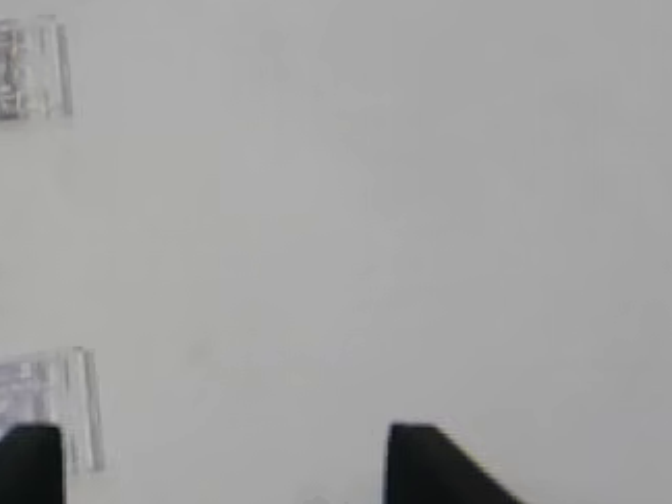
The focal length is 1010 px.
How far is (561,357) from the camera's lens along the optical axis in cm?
33.1

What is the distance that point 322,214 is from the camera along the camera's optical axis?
34.2 centimetres

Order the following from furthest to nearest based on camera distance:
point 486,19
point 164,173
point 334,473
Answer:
point 486,19
point 164,173
point 334,473

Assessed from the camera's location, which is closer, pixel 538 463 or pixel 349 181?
pixel 538 463

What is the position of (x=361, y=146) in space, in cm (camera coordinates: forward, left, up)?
(35.4, -0.9, 3.7)

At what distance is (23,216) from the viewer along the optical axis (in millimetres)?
330

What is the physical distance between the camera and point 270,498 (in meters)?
0.302

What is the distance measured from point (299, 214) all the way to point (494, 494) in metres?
0.245

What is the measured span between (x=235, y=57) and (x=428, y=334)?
12.1 centimetres

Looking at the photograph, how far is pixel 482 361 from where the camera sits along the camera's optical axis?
0.327m

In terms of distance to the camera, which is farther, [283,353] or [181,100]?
[181,100]

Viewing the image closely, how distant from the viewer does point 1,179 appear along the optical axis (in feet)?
1.097

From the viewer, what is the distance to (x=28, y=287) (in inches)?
12.63

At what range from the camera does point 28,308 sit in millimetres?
318

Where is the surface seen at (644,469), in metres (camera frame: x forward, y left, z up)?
(0.319, -0.093, -0.066)

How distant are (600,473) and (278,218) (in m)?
0.128

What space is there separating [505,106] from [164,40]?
12.3 centimetres

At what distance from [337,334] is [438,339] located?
0.107 ft

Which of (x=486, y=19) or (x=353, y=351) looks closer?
(x=353, y=351)

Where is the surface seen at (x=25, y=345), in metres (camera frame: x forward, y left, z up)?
(0.313, 0.098, -0.030)

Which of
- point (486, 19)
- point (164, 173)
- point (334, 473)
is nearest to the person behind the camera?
point (334, 473)

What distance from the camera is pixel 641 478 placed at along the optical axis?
31.8 cm

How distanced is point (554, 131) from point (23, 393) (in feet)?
0.657
